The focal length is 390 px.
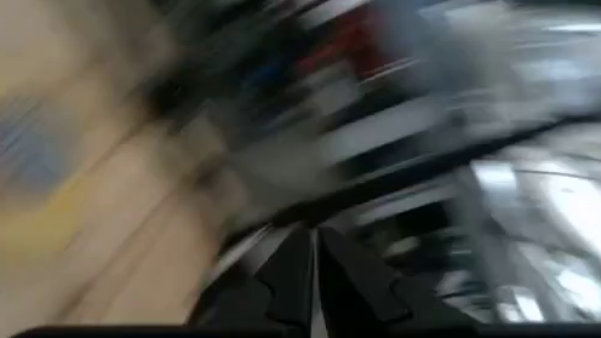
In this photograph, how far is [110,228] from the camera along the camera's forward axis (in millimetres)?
626

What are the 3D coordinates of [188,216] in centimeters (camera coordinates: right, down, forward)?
(-25.0, 10.5, 85.7)

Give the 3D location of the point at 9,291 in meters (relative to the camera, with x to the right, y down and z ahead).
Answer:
(-0.341, 0.143, 0.434)

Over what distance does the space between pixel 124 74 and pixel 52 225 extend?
0.396m

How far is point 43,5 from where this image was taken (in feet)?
2.075

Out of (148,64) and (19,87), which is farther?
(148,64)

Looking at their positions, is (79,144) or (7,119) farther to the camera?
(79,144)

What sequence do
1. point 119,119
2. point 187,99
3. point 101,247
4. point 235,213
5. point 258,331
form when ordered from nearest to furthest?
point 258,331, point 101,247, point 119,119, point 187,99, point 235,213

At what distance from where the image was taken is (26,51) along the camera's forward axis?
0.567 metres

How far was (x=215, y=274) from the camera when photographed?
87.2 cm

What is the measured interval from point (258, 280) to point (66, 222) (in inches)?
21.78

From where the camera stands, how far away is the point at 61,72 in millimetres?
622

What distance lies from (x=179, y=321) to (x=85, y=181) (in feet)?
1.029

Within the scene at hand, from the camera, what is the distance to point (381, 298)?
6.7cm

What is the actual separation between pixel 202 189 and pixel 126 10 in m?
0.443

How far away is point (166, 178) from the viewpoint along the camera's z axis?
0.828m

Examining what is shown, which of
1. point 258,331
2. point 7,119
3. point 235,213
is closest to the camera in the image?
point 258,331

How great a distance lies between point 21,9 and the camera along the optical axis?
0.585 m

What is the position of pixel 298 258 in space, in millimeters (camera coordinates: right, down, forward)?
(0, 19, 83)

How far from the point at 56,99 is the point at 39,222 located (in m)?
0.210

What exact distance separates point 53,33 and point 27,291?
0.424 metres

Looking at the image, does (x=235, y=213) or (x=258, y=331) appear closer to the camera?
(x=258, y=331)

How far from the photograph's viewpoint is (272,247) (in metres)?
0.942
